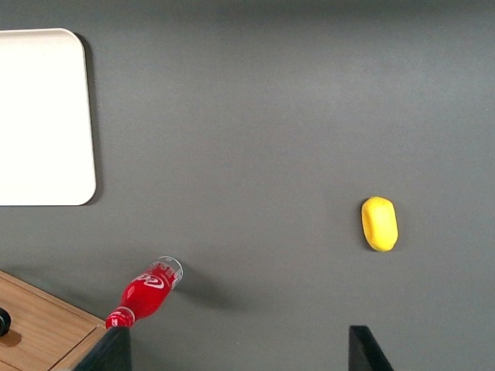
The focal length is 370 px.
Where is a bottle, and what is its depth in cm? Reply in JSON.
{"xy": [143, 296], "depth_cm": 48.4}
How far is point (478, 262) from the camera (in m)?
0.58
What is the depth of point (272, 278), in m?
0.60
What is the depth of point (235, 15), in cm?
53.8
